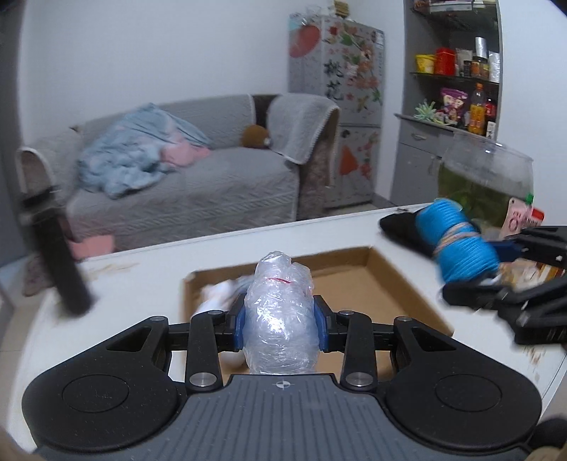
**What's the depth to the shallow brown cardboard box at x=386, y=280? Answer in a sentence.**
The depth is 41.2 centimeters.

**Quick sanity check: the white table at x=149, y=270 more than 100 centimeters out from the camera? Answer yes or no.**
No.

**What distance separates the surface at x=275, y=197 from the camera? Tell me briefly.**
About 128.8 centimeters from the camera.

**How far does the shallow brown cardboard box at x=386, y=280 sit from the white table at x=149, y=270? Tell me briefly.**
~43.1 centimeters

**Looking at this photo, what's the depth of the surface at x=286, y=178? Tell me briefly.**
Somewhere near 126.4 centimeters.

